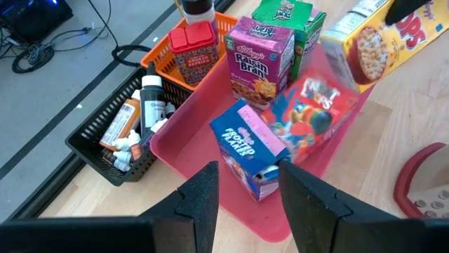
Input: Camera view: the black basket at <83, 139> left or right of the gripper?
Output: Left
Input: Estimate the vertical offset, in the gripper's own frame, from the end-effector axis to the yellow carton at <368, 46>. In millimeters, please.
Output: Up: 56mm
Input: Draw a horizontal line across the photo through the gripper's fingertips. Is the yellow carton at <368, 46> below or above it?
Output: Above
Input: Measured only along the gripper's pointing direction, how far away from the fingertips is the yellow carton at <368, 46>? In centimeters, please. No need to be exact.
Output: 15cm
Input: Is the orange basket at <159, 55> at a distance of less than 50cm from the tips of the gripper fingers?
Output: Yep
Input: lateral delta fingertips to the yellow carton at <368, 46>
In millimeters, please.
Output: Right: 133mm
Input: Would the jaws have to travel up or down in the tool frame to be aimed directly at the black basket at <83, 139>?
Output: Down
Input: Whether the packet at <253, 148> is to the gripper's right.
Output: Yep
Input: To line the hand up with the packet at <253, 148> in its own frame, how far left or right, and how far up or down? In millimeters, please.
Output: Right: 13mm, down: 28mm
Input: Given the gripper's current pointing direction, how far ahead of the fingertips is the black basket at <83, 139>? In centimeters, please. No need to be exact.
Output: 19cm
